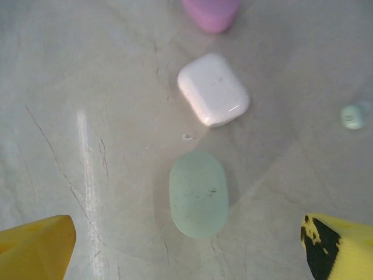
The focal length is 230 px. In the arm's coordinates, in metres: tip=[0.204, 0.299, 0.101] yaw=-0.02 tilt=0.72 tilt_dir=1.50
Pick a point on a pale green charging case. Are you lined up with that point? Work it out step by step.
Pale green charging case: at (198, 194)
Where the gripper would land, going straight down: (183, 217)
Offset right in the image ≈ 0.011 m
Offset up in the image ≈ 0.015 m
Image right, in the arm's axes = (cos(yaw), sin(yaw)) = (cos(-0.02), sin(-0.02)) = (1.000, -0.020)
Image up, in the arm's axes = (-sin(yaw), cos(yaw)) = (0.020, 1.000)
Move = offset right · image right + offset up · image up = 0.011 · (1.000, -0.020) + 0.015 · (0.020, 1.000) = (0.011, 0.015) m
New position = tip + move = (0.204, 0.299) + (0.011, 0.015) = (0.215, 0.314) m
Length of the move = √(0.011² + 0.015²) = 0.019 m
Lined up (within 0.02 m)? 0.019 < 0.02, so yes
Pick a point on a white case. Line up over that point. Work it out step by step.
White case: at (213, 89)
Where the gripper would land, going straight down: (183, 217)
Offset right in the image ≈ 0.024 m
Offset up in the image ≈ 0.094 m
Image right, in the arm's axes = (cos(yaw), sin(yaw)) = (cos(-0.02), sin(-0.02)) = (1.000, -0.020)
Image up, in the arm's axes = (-sin(yaw), cos(yaw)) = (0.020, 1.000)
Move = offset right · image right + offset up · image up = 0.024 · (1.000, -0.020) + 0.094 · (0.020, 1.000) = (0.026, 0.094) m
New position = tip + move = (0.204, 0.299) + (0.026, 0.094) = (0.230, 0.393) m
Length of the move = √(0.026² + 0.094²) = 0.098 m
Lined up before the move (within 0.02 m)? 0.098 ≥ 0.02, so no
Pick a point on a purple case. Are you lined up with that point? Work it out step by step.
Purple case: at (211, 12)
Where the gripper would land, going straight down: (183, 217)
Offset right in the image ≈ 0.025 m
Offset up in the image ≈ 0.164 m
Image right, in the arm's axes = (cos(yaw), sin(yaw)) = (cos(-0.02), sin(-0.02)) = (1.000, -0.020)
Image up, in the arm's axes = (-sin(yaw), cos(yaw)) = (0.020, 1.000)
Move = offset right · image right + offset up · image up = 0.025 · (1.000, -0.020) + 0.164 · (0.020, 1.000) = (0.028, 0.164) m
New position = tip + move = (0.204, 0.299) + (0.028, 0.164) = (0.232, 0.463) m
Length of the move = √(0.028² + 0.164²) = 0.166 m
Lined up (within 0.02 m)? 0.166 ≥ 0.02, so no
